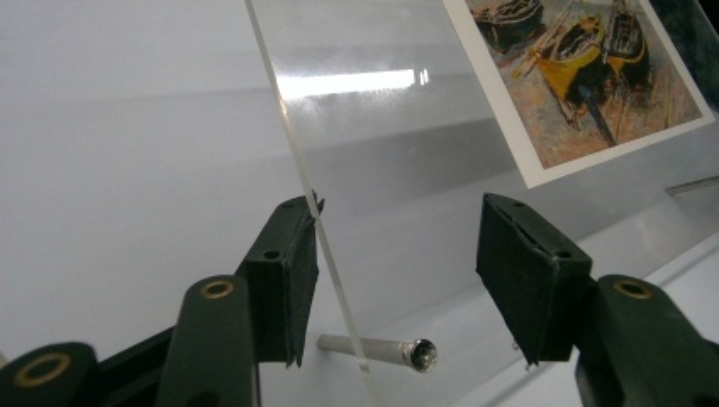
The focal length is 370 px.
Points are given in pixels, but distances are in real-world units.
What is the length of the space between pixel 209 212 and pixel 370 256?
0.265 feet

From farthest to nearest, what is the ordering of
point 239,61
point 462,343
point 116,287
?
point 239,61 → point 462,343 → point 116,287

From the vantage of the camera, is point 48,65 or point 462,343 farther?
point 48,65

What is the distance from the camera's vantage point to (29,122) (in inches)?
7.19

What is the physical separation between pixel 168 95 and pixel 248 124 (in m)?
0.051

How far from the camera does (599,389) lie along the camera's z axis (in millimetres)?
65

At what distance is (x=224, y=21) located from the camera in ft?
0.957

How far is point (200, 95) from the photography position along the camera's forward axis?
22.8 cm

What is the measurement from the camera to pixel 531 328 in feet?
0.255

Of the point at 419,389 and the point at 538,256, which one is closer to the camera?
the point at 538,256

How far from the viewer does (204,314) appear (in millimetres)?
61

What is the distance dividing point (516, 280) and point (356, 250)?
0.349 feet

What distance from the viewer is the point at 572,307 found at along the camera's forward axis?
72mm

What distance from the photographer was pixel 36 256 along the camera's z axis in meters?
0.143

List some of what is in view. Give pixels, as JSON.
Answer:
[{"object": "small metal pin", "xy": [379, 350]}]

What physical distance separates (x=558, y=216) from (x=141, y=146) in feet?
0.831

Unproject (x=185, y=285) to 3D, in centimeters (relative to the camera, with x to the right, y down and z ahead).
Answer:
(-7.2, 3.4, 15.1)

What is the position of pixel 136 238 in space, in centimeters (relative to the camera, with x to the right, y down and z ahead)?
(-9.7, 1.5, 15.8)
